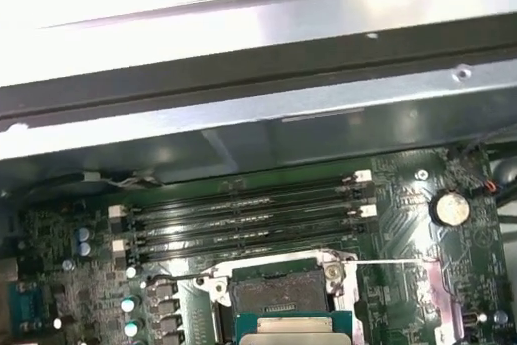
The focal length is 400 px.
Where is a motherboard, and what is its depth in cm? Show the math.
Location: (136, 279)
Edges: (8, 307), (505, 271)
Size in pixels = sqrt((505 - 8)^2 + (307 - 271)^2) = 498 px
Real size ≈ 30.9 cm
Distance = focal length * real size / size in pixels = 400 * 30.9 / 498 = 24.8 cm
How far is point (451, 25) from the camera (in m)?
0.101
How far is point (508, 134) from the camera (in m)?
0.250
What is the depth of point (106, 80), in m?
0.102
